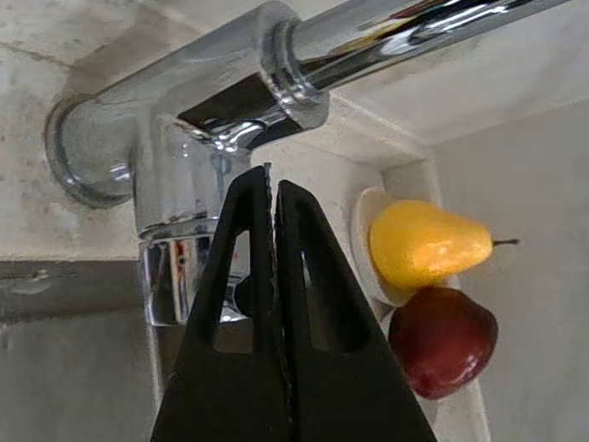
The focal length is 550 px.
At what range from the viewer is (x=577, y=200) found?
48.9 centimetres

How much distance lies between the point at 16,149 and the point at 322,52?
121 mm

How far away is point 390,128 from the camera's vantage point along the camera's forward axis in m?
0.462

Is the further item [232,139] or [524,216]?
[524,216]

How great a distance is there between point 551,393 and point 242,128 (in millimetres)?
410

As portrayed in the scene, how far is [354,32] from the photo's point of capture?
0.569ft

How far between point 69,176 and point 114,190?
0.020m

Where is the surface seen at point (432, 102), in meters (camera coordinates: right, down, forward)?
(0.102, -0.090, 0.432)

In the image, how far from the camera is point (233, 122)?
0.196 meters

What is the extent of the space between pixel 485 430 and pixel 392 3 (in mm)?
441

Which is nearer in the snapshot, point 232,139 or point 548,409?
point 232,139

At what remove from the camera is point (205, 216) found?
192mm

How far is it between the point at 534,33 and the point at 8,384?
16.83 inches

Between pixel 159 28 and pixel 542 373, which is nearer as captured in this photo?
pixel 159 28

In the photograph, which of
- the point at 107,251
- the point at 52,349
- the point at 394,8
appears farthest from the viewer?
the point at 52,349

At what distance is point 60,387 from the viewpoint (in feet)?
1.389

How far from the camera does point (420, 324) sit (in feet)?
1.435

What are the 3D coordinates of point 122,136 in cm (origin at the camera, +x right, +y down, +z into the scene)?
(-6.9, -3.4, 21.3)

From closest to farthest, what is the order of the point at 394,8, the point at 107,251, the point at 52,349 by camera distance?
the point at 394,8
the point at 107,251
the point at 52,349

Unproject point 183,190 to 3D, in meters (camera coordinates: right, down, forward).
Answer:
(-0.040, -0.011, 0.196)

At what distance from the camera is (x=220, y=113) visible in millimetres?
197

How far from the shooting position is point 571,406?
0.484 m

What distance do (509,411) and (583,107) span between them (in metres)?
0.263
